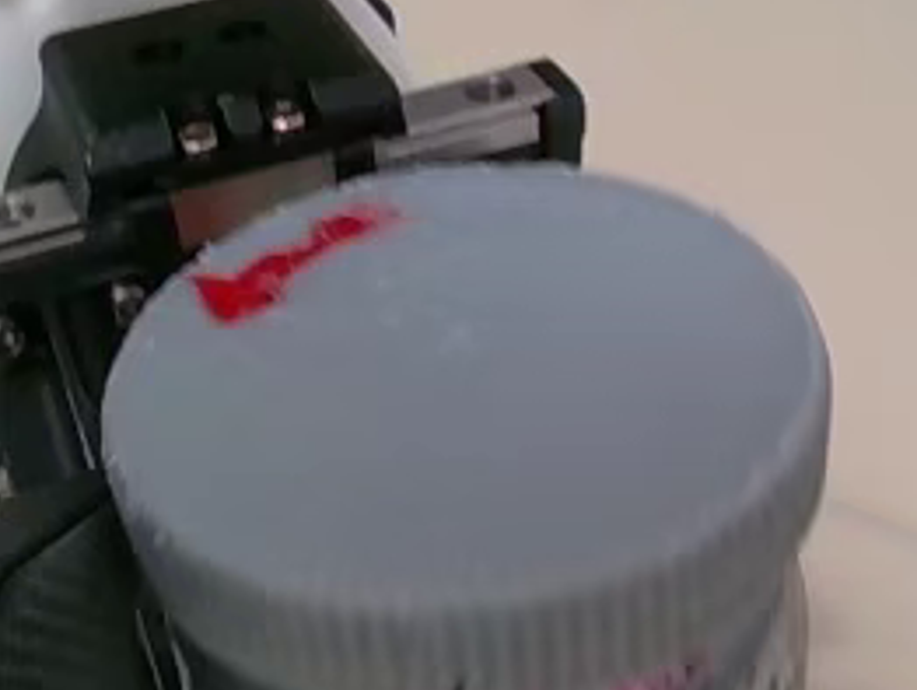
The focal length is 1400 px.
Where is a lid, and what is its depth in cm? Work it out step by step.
Position in the image: (460, 422)
Opposite edges: (106, 436), (827, 436)
Span in the image = 827 − 106 = 721 px
Physical span ≈ 4.7 cm
Depth = focal length × physical span ÷ span in the image = 1400 × 4.7 ÷ 721 = 9.1 cm
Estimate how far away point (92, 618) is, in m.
0.09
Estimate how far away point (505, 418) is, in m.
0.09
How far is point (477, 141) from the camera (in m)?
0.16
